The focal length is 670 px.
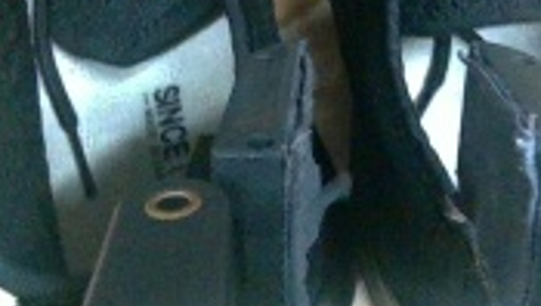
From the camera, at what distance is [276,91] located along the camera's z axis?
90 mm

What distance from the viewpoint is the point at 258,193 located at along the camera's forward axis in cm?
7.9

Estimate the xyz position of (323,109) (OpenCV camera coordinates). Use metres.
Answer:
(0.019, -0.016, 0.235)

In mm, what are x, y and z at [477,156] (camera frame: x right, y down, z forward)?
(31, 0, 97)

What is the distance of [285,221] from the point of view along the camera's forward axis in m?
0.080

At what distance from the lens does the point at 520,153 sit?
0.080m

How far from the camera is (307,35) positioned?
24.3cm

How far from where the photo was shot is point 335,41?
0.241m

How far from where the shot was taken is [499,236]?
0.089 meters

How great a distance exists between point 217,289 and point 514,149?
4.2 centimetres

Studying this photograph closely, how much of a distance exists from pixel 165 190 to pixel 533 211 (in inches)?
1.70

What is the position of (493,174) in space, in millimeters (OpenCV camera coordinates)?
(31, 3, 91)

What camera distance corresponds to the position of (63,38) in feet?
0.595

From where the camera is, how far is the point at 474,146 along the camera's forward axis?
0.331ft
